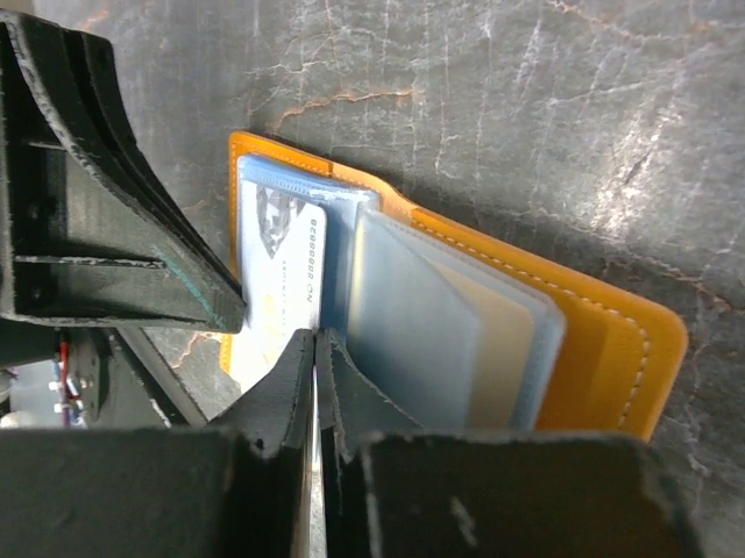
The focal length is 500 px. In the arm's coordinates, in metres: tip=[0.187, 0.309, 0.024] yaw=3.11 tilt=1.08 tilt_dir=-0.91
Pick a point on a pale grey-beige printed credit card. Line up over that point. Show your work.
Pale grey-beige printed credit card: pixel (283, 273)
Going straight down, the gripper lands at: (354, 330)
Error right in the picture ≈ -0.019 m
Error up in the picture ≈ 0.017 m
Picture right, in the arm's axes = (cos(yaw), sin(yaw)) = (cos(3.11), sin(3.11)) = (-1.000, 0.032)
Picture up, in the arm's axes = (-sin(yaw), cos(yaw)) = (-0.032, -1.000)
Move = error right · picture right + error up · picture up = -0.019 · (-1.000, 0.032) + 0.017 · (-0.032, -1.000) = (0.018, -0.018) m
New position = tip + move = (0.187, 0.309) + (0.018, -0.018) = (0.205, 0.291) m
Distance to move = √(0.018² + (-0.018)²) = 0.025 m
Lined up before moving (within 0.02 m)? 0.025 ≥ 0.02, so no
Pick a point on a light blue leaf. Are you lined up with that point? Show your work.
Light blue leaf: pixel (411, 331)
Going straight down, the gripper lands at: (354, 330)
Error right in the picture ≈ 0.032 m
Error up in the picture ≈ 0.007 m
Picture right, in the arm's axes = (cos(yaw), sin(yaw)) = (cos(3.11), sin(3.11)) = (-1.000, 0.032)
Picture up, in the arm's axes = (-sin(yaw), cos(yaw)) = (-0.032, -1.000)
Move = error right · picture right + error up · picture up = 0.032 · (-1.000, 0.032) + 0.007 · (-0.032, -1.000) = (-0.032, -0.006) m
New position = tip + move = (0.187, 0.309) + (-0.032, -0.006) = (0.155, 0.303) m
Distance to move = √((-0.032)² + (-0.006)²) = 0.033 m
Lined up (within 0.02 m)? 0.033 ≥ 0.02, so no
